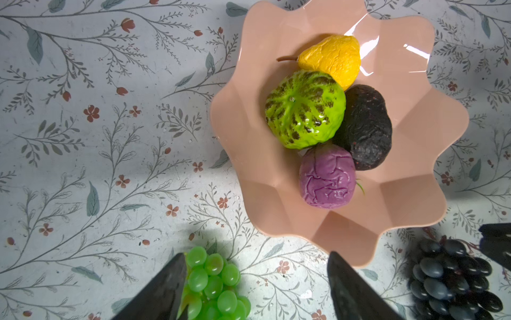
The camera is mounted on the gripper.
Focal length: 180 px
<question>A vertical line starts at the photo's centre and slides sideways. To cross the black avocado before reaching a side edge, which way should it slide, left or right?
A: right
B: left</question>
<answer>A: right</answer>
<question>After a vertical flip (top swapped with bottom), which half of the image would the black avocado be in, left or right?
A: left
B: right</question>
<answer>B: right</answer>
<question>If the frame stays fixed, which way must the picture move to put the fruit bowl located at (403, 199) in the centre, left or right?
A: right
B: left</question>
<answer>B: left</answer>
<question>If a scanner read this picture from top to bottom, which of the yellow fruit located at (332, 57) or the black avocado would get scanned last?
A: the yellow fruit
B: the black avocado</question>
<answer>B: the black avocado</answer>
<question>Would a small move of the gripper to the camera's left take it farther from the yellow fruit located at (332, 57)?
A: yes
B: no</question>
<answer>A: yes</answer>
